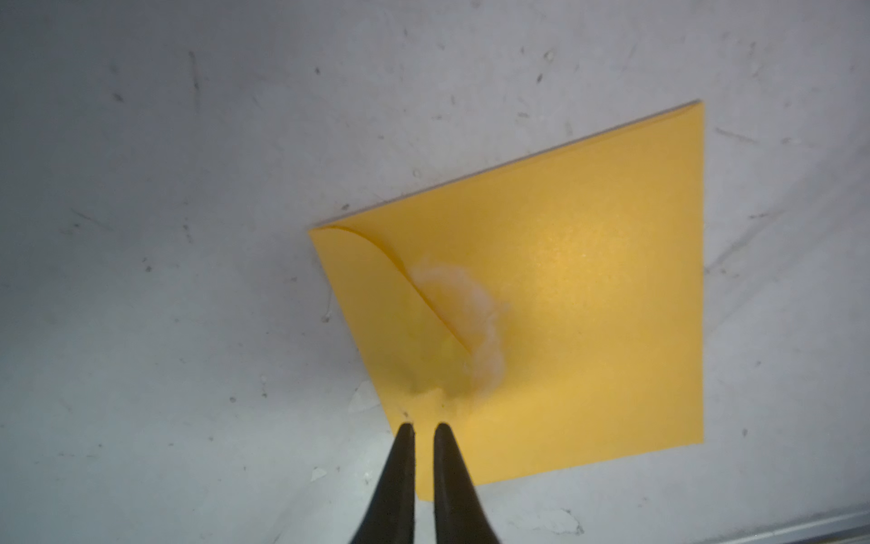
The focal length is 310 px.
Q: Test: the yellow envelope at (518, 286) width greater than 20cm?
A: no
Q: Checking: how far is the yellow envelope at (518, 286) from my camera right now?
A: 10cm
